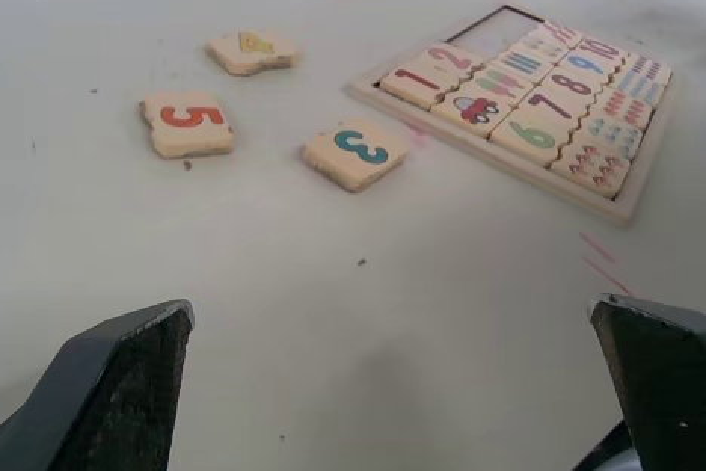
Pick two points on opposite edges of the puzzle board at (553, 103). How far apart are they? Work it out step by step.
True size ≈ 12.5 cm
Opposite edges: (423, 44), (656, 150)
Size in the image = √((656 - 423)² + (150 - 44)²) = 256 px
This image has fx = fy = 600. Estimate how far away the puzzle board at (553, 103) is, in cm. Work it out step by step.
Depth = focal length × true size / size in the image = 600 × 12.5 / 256 = 29.3 cm
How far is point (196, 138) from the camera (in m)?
0.20
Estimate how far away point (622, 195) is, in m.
0.24
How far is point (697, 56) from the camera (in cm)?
40.0
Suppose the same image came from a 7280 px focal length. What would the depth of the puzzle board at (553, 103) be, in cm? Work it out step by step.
Depth = focal length × true size / size in the image = 7280 × 12.5 / 256 = 355.5 cm
